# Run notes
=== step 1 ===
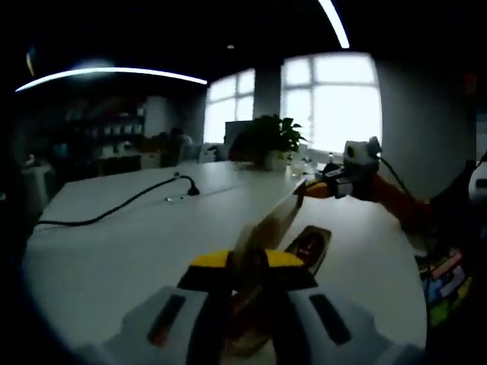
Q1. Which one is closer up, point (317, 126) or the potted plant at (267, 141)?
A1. the potted plant at (267, 141)

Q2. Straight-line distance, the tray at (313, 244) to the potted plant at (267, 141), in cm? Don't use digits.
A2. eighty-four centimetres

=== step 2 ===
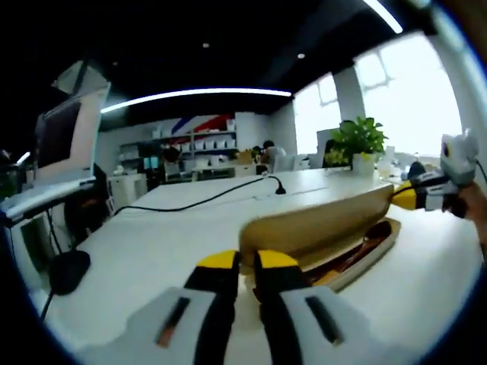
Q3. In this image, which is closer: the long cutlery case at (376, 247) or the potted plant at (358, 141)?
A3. the long cutlery case

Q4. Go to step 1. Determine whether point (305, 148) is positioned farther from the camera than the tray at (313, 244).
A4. yes

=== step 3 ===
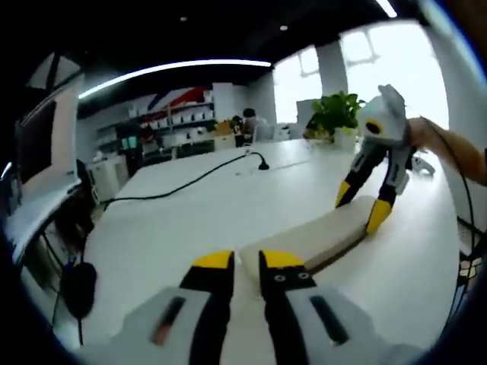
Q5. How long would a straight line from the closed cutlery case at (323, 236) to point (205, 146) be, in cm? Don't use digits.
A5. three hundred forty-eight centimetres

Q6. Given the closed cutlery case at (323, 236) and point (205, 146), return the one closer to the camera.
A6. the closed cutlery case at (323, 236)

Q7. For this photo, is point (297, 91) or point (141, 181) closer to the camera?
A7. point (141, 181)

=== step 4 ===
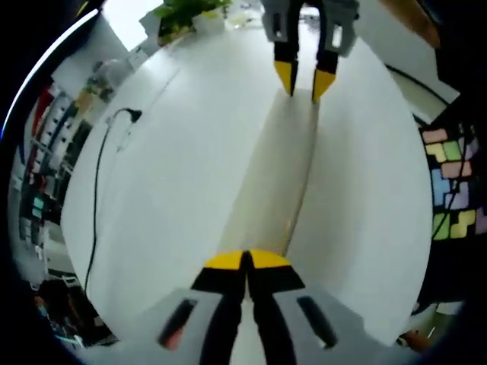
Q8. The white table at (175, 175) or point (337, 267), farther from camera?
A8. the white table at (175, 175)

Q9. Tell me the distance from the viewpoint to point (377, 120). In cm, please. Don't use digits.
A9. sixteen centimetres

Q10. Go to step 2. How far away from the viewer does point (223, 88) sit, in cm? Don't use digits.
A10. three hundred twenty-two centimetres

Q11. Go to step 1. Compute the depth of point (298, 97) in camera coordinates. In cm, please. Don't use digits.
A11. two hundred thirty-eight centimetres

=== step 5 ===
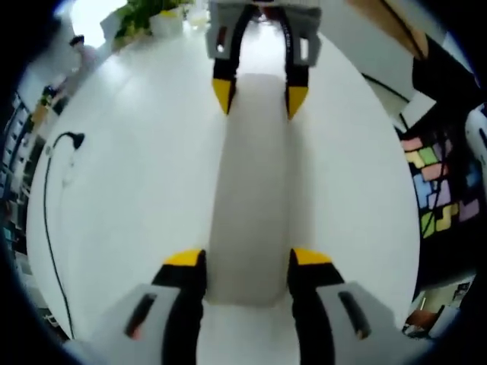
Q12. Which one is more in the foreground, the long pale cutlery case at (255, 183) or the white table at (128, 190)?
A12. the long pale cutlery case

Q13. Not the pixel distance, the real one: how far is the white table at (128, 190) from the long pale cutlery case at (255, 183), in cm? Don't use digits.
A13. fourteen centimetres

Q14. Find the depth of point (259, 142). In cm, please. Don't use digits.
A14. thirteen centimetres

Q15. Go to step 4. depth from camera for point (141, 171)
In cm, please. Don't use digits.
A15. twenty-three centimetres

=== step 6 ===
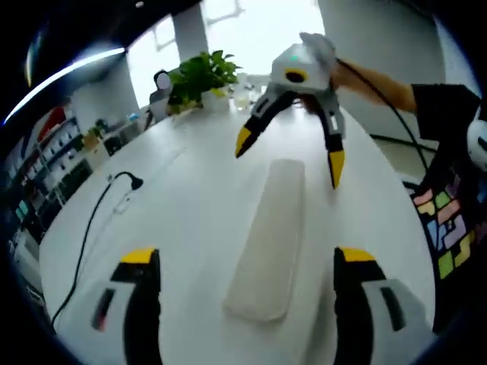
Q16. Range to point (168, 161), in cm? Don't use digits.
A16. forty-two centimetres

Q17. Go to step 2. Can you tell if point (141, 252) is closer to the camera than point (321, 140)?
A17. yes

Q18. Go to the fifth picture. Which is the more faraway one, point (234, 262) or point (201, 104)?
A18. point (201, 104)

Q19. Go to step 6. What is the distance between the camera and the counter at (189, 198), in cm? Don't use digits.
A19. twenty-seven centimetres

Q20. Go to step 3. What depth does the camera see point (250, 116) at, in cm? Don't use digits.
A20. two hundred sixty-nine centimetres

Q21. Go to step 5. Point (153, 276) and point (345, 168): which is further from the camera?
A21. point (345, 168)

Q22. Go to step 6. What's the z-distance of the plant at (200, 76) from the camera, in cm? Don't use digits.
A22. sixty-eight centimetres

